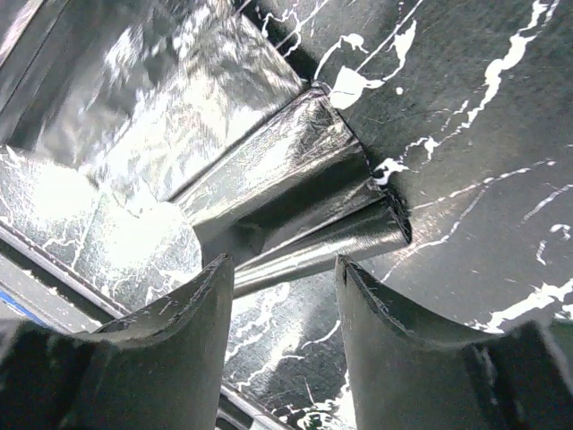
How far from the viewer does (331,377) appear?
0.261 metres

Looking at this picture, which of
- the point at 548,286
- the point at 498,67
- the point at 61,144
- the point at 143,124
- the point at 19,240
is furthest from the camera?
the point at 19,240

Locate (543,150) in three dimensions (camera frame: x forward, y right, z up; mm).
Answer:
(146, 106, 29)

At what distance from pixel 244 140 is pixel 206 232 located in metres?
0.061

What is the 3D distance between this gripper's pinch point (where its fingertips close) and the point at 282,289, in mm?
86

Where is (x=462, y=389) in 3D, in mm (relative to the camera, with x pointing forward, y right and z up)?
(50, 25, -24)

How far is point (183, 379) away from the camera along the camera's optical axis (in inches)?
3.05

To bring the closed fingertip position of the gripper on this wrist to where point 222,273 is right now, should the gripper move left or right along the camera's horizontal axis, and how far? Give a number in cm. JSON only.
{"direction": "left", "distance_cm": 2.2}

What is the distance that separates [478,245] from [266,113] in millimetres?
125

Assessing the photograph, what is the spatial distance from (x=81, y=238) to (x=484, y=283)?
279 millimetres

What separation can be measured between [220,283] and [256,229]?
0.076m

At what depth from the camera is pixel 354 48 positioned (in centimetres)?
14.9

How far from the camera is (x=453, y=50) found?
0.138m

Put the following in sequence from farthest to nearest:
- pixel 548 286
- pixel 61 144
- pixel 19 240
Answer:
pixel 19 240
pixel 61 144
pixel 548 286

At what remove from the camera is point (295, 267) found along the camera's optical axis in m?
0.185

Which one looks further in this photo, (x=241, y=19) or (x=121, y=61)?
(x=121, y=61)

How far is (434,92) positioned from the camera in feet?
0.484

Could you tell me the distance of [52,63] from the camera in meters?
0.197

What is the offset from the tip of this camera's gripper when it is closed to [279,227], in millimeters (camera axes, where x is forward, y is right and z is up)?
(35, -4, 15)

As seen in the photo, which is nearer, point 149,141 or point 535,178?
point 535,178

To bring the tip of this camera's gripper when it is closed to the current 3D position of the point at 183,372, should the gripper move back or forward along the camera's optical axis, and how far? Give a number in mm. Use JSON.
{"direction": "back", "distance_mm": 72}

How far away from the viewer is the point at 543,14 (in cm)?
12.5

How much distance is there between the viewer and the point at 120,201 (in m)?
0.236

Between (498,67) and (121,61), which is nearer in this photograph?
(498,67)

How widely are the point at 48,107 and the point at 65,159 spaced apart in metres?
0.035

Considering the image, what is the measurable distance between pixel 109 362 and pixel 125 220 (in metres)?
0.217

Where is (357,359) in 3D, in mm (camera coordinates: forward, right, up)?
(106, 20, -43)
